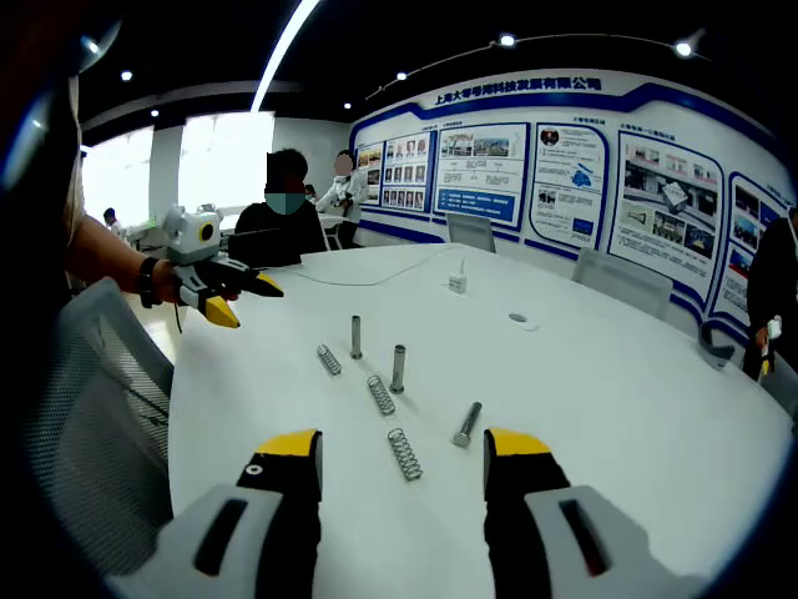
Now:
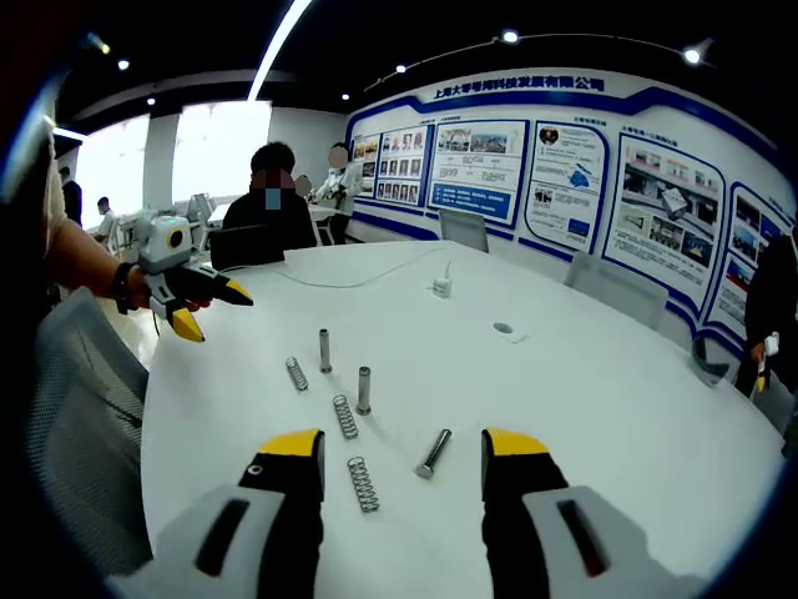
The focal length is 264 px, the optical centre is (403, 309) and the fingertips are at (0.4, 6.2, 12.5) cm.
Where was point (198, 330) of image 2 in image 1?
[233, 316]
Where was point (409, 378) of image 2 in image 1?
[436, 361]
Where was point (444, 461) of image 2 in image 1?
[476, 432]
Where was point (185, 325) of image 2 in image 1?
[219, 311]
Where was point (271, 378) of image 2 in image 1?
[301, 366]
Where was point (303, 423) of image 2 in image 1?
[336, 406]
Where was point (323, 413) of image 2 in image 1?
[357, 395]
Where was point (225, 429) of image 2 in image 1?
[255, 416]
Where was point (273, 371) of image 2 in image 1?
[303, 359]
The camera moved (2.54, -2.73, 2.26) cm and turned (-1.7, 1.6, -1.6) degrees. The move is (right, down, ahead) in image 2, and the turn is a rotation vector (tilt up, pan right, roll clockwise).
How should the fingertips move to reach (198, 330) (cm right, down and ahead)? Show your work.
Same point in image 1: (233, 316)
Lens distortion: too large to triangulate
Depth ≈ 21.5 cm
Right of the camera ≈ -21.5 cm
Down from the camera ≈ 2.2 cm
From the fingertips = (right, down, depth) − fingertips = (-21.5, 2.2, 21.5) − (0.4, 6.2, 12.5) = (-21.9, -4.0, 9.0) cm
Would the fingertips close on that exact spot? no
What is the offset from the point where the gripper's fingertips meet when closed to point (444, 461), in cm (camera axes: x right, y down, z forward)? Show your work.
Same point in image 1: (476, 432)
Lens distortion: too large to triangulate
Depth ≈ 22.0 cm
Right of the camera ≈ 3.9 cm
Down from the camera ≈ 14.5 cm
From the fingertips = (right, down, depth) − fingertips = (3.9, 14.5, 22.0) − (0.4, 6.2, 12.5) = (3.5, 8.3, 9.5) cm
Would the fingertips close on that exact spot? no
